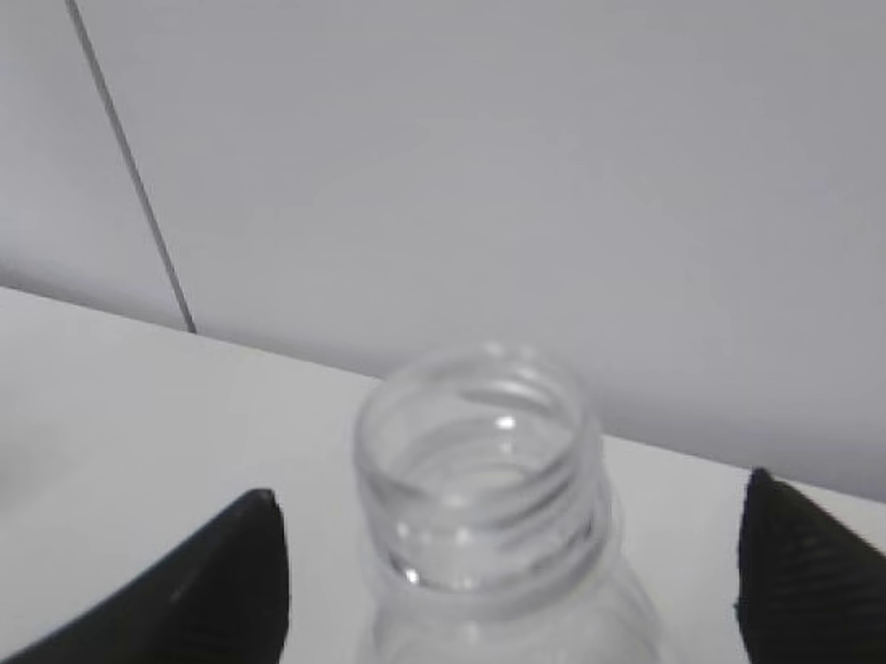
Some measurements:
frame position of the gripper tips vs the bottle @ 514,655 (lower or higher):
higher
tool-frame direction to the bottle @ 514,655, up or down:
down
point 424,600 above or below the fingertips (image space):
below
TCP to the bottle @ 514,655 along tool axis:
10.6 centimetres
